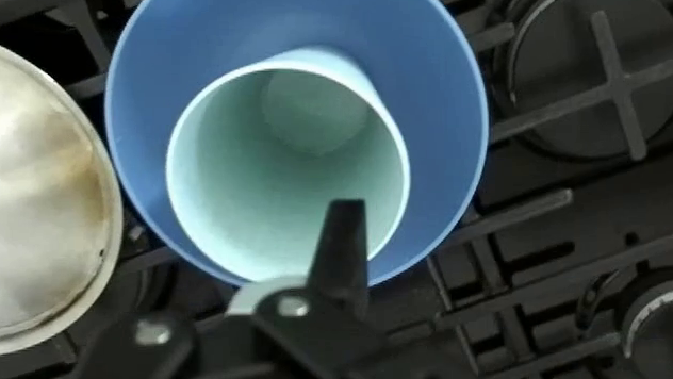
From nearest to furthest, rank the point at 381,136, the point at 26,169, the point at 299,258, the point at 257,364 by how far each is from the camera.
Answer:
the point at 257,364
the point at 299,258
the point at 381,136
the point at 26,169

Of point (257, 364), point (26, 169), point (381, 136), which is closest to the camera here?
point (257, 364)

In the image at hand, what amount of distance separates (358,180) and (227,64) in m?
0.086

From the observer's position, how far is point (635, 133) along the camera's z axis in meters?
0.412

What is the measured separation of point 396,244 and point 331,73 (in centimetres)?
13.3

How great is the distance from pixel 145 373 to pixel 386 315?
0.383 m

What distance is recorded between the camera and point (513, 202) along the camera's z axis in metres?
0.452

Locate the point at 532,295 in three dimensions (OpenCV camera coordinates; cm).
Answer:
(11.6, 6.3, 45.6)

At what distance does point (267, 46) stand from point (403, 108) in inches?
2.84

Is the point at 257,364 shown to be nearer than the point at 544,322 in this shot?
Yes

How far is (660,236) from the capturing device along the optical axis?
1.463 ft

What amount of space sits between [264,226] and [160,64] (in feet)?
0.307

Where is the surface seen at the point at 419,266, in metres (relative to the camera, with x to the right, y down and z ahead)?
(0.049, 0.046, 0.463)

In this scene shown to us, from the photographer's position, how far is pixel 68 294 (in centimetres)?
47.5

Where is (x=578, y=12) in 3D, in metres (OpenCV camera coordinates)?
(0.130, -0.096, 0.404)

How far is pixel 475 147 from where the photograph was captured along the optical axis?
1.176 feet

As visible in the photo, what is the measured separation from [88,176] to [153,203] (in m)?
0.080

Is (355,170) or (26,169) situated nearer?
(355,170)

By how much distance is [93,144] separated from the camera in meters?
0.432

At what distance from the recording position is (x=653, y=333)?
1.562 feet

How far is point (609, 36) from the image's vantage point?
396 mm

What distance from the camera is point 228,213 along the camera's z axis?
32.9cm

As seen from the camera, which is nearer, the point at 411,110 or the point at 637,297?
the point at 411,110
